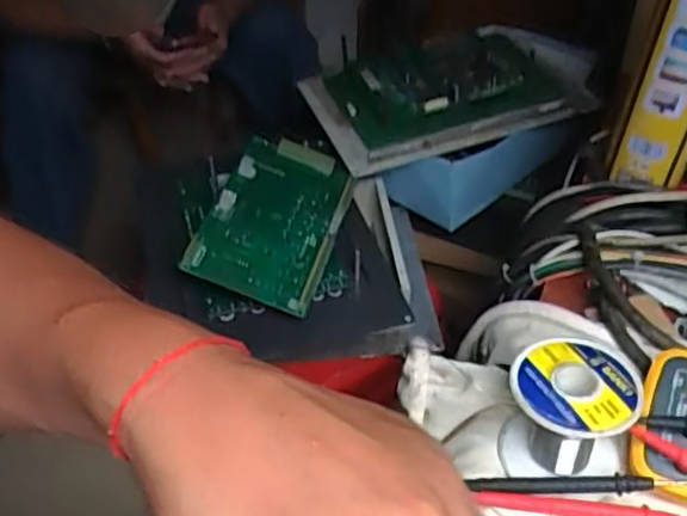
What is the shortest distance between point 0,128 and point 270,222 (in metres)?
0.682

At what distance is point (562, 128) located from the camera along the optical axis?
825 millimetres

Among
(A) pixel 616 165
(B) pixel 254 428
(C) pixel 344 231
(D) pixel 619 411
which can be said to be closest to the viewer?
(B) pixel 254 428

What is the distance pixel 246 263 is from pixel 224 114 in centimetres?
115.8

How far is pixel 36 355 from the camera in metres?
0.257

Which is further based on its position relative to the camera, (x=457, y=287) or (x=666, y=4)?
(x=457, y=287)

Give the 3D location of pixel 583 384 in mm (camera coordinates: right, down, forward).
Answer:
(126, 66, 376)

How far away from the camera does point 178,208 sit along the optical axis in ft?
2.539

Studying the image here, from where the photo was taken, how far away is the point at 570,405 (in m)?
0.361

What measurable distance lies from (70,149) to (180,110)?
0.612 metres

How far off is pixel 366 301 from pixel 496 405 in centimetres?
27.4

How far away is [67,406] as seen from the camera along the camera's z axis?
10.21 inches

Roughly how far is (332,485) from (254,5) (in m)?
1.133

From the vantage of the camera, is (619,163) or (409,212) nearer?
(619,163)

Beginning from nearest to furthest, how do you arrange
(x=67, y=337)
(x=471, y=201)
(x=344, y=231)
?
(x=67, y=337) → (x=344, y=231) → (x=471, y=201)

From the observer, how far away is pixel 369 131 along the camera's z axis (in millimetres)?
814

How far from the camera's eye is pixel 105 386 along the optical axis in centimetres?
22.5

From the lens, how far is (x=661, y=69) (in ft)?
1.749

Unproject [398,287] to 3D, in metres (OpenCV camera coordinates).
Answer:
(0.054, 0.028, 0.700)

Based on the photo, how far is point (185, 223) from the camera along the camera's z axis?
759 mm

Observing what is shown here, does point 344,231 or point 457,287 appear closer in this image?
point 344,231

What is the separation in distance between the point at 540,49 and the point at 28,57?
74.6cm

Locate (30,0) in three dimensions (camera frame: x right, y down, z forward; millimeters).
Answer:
(-449, -369, 1032)
